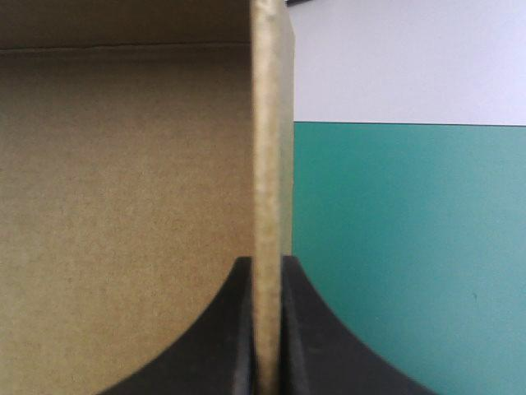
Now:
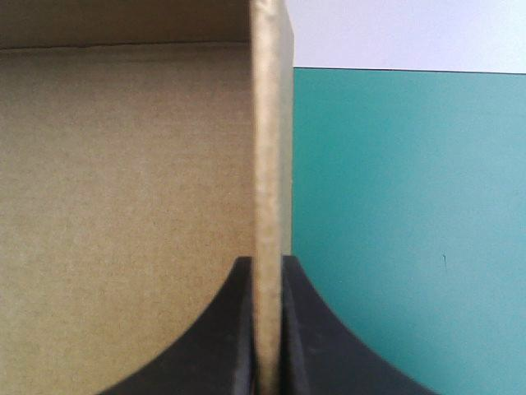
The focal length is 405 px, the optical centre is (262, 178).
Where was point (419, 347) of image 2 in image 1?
[458, 379]
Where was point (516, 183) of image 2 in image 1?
out of view
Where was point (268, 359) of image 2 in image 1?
moved
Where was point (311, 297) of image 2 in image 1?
on the gripper
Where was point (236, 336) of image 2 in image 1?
on the gripper
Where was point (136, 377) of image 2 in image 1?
on the gripper
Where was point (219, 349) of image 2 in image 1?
on the gripper
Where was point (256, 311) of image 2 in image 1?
on the gripper
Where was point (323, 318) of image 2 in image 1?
on the gripper
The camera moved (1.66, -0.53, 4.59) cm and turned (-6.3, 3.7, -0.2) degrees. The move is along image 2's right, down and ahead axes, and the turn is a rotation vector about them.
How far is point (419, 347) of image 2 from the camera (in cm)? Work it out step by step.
Same point in image 1: (458, 379)
Lens distortion: small
Corrected for the turn = (458, 379) rotated by (6.3, -3.7, 0.2) degrees = (418, 322)
Disparity in y = 322 - 347 = -25 px
Pixels from centre = 322 - 178 = 144 px
Depth = (focal length * move down - pixels from centre * move ahead) / disparity = (405 * (-0.53) - 144 * 4.59) / (-25) = (-214.65 - 660.96) / (-25) = -875.61 / (-25) = 35.0 cm
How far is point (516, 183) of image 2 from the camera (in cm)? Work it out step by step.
Same point in image 1: out of view, so can't triangulate
Estimated depth ≈ 37.8 cm
